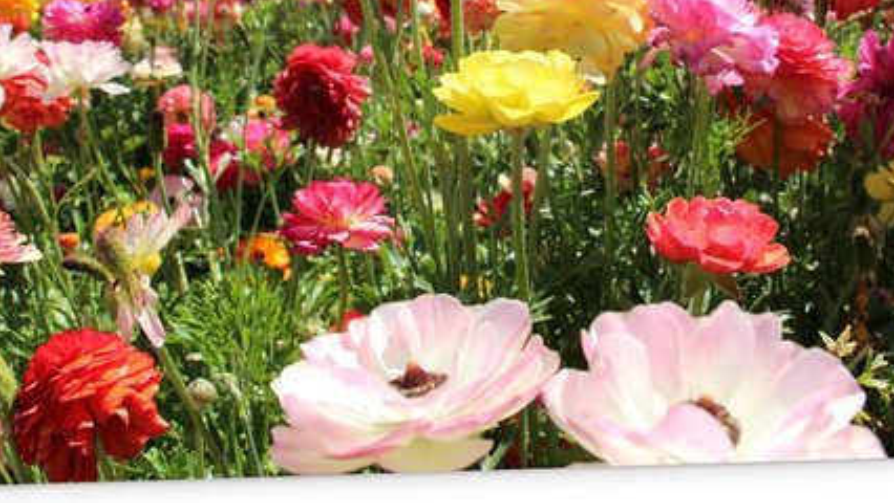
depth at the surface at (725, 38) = 1.111 m
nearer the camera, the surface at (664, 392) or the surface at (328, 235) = the surface at (664, 392)
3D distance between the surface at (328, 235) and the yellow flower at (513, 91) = 0.198 m
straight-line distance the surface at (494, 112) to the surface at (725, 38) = 0.171 m
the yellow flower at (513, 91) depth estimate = 1.004 m
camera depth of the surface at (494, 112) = 1.003 m
